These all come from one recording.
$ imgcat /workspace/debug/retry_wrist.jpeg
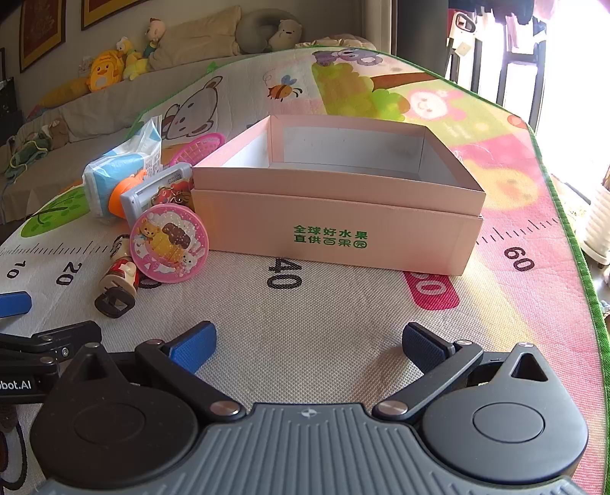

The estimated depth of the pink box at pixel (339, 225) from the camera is 7.0 in.
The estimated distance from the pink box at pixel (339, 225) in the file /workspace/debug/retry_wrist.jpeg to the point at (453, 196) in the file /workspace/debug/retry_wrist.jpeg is 2.9 in.
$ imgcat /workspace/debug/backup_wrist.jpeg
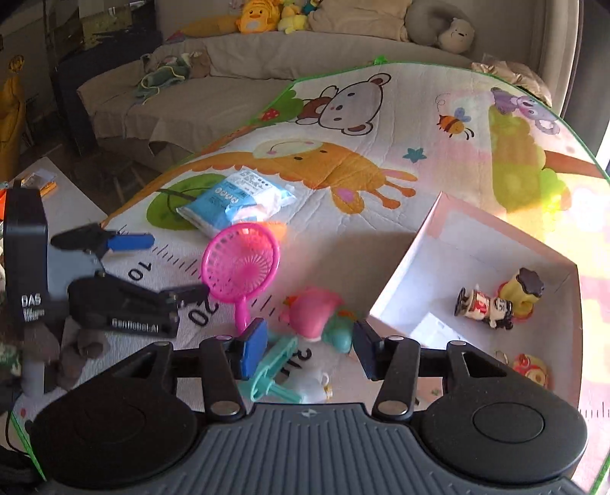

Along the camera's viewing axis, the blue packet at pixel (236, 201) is 12.1 in out.
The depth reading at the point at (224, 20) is 48.5 in.
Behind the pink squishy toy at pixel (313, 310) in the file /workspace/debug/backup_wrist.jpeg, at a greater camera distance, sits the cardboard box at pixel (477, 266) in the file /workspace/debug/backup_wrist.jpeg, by 2.9 in.
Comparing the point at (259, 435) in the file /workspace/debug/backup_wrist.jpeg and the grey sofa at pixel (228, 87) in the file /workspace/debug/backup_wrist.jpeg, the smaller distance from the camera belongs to the point at (259, 435) in the file /workspace/debug/backup_wrist.jpeg.
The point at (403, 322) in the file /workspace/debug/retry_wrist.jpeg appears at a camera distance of 6.3 in.
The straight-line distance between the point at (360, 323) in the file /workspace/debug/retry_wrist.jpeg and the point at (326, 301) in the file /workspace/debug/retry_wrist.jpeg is 1.0 in.
